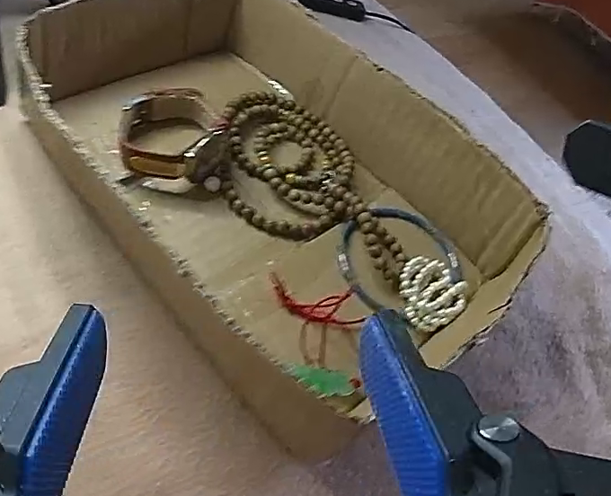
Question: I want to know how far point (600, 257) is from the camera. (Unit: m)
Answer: 0.360 metres

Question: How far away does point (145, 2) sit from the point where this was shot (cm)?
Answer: 30.1 centimetres

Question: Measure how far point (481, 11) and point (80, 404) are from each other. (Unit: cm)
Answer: 157.6 centimetres

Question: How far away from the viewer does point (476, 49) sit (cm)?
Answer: 123.7 centimetres

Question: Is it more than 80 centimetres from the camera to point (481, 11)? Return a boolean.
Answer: True

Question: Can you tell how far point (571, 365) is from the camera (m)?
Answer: 0.295 metres

